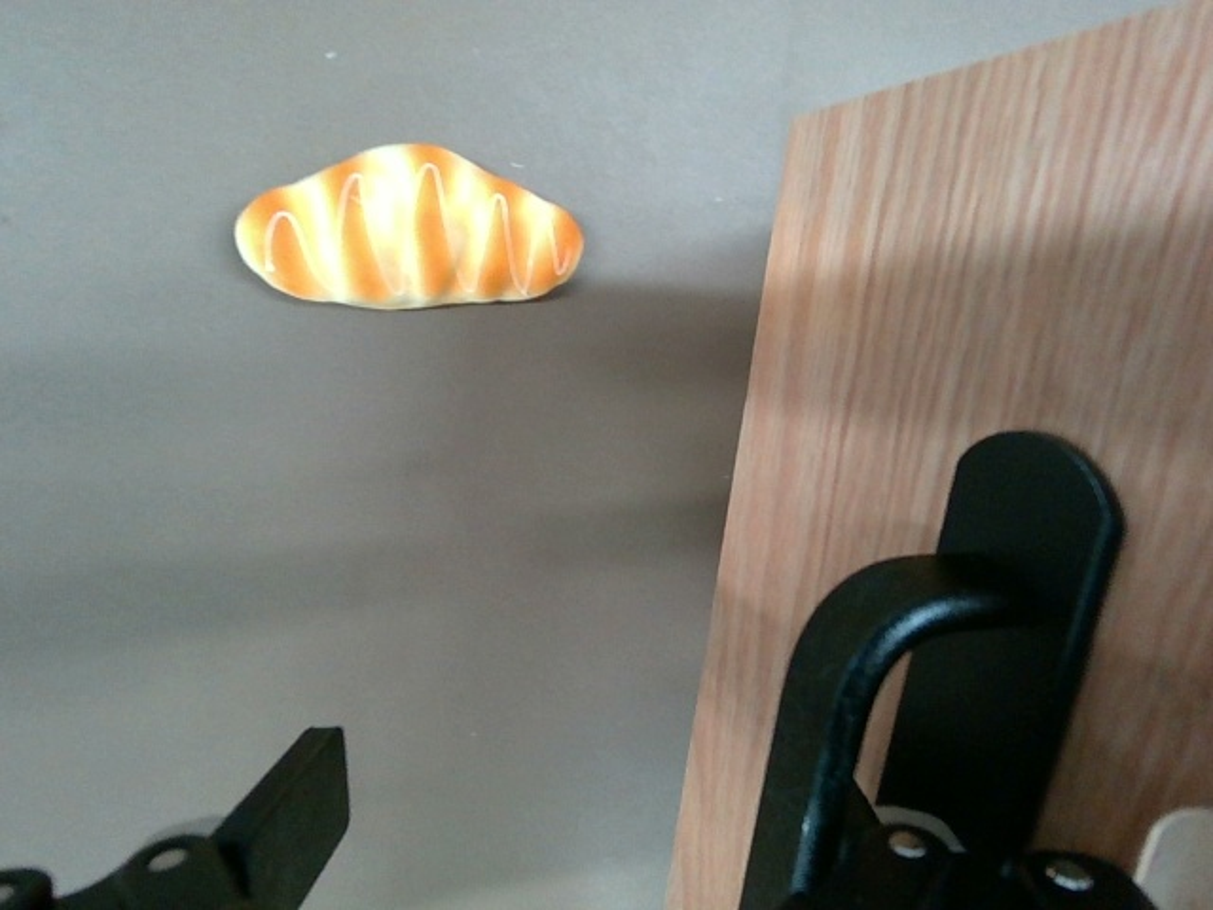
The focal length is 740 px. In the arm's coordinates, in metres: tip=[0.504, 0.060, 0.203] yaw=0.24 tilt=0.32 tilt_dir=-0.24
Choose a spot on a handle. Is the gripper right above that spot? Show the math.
Handle: at (1024, 552)
Spot straight below the gripper: (463, 452)
Error right in the image ≈ 0.068 m
Error up in the image ≈ 0.049 m (measured parallel to the ground, though from here the point appears below the landing spot)
Image right, in the arm's axes = (cos(yaw), sin(yaw)) = (cos(0.24), sin(0.24)) = (0.971, 0.238)
Image up, in the arm's axes = (-sin(yaw), cos(yaw)) = (-0.238, 0.971)
Move = error right × image right + error up × image up = 0.068 × (0.971, 0.238) + 0.049 × (-0.238, 0.971) = (0.054, 0.064) m
Goal = tip + move = (0.504, 0.060) + (0.054, 0.064) = (0.558, 0.124) m
Length of the move = √(0.054² + 0.064²) = 0.084 m
Lined up (within 0.02 m)? 0.084 ≥ 0.02, so no
